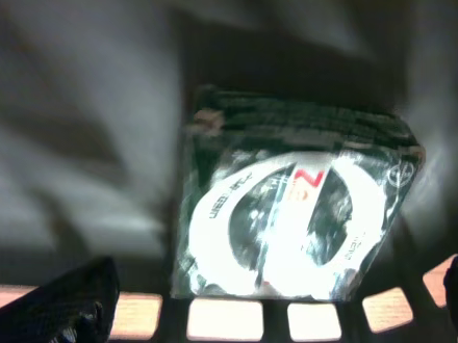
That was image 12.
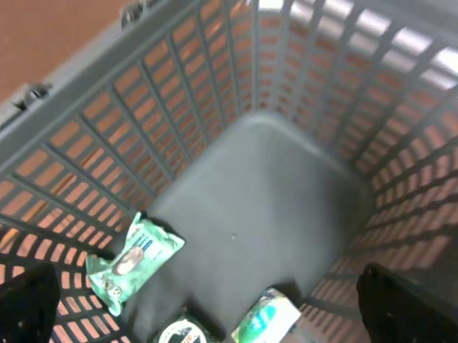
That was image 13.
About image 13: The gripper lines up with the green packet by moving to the left.
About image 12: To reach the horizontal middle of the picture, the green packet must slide left.
